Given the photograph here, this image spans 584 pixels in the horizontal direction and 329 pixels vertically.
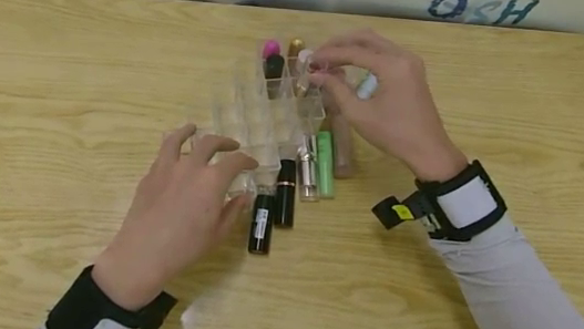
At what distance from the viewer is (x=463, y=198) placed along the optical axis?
45.0cm

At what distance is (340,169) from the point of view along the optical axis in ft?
1.920

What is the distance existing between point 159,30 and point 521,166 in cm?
45.8

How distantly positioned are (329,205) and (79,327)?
28.5cm

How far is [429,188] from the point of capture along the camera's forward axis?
46.7 cm

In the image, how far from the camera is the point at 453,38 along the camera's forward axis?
2.239 feet

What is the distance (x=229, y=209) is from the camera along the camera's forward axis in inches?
18.72

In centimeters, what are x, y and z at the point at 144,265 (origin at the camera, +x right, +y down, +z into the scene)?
(-10.8, 8.2, 38.8)

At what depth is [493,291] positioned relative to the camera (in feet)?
1.516

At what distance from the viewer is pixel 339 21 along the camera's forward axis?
2.196 ft

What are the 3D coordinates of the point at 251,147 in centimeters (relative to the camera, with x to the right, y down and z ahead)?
(-4.4, -2.1, 56.9)

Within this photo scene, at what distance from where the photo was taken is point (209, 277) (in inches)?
21.15

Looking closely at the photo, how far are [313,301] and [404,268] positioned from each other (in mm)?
100

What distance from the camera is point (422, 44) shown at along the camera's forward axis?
67.3 cm

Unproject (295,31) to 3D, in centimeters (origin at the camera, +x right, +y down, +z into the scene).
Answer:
(0.5, -18.2, 63.7)
